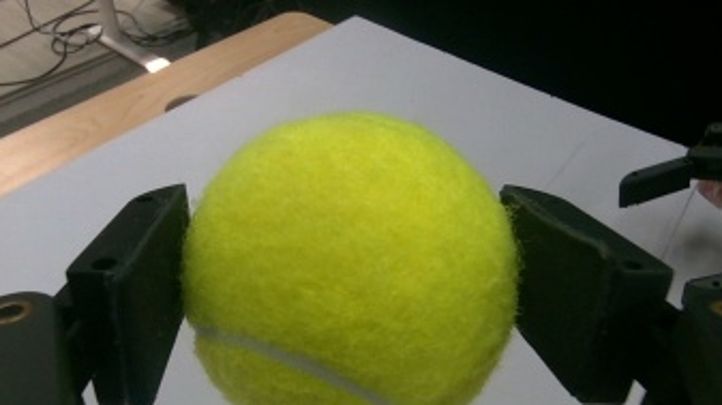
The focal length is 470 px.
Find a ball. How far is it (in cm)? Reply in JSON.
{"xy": [350, 281], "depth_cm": 8.0}
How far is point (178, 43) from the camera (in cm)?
188.2
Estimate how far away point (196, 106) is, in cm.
42.5
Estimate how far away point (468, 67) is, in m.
0.494
